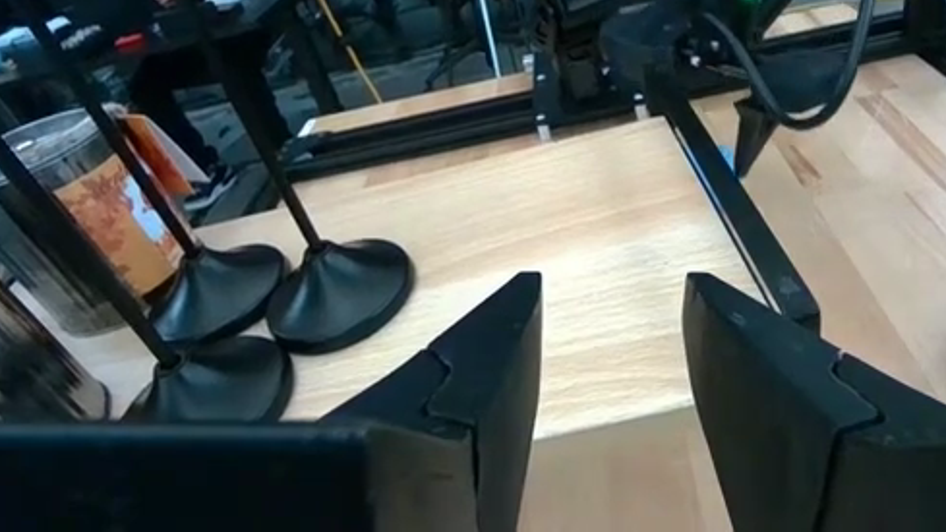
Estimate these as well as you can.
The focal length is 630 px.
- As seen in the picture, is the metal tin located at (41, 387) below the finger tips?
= yes
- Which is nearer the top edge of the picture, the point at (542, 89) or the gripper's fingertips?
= the point at (542, 89)
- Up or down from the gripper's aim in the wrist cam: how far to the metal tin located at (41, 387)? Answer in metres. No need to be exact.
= 0.09 down
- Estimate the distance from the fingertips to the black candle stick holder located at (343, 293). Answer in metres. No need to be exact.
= 0.20
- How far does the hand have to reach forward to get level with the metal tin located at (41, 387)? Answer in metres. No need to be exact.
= 0.10
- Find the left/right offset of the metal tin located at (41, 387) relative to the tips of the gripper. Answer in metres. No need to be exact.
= 0.20 left
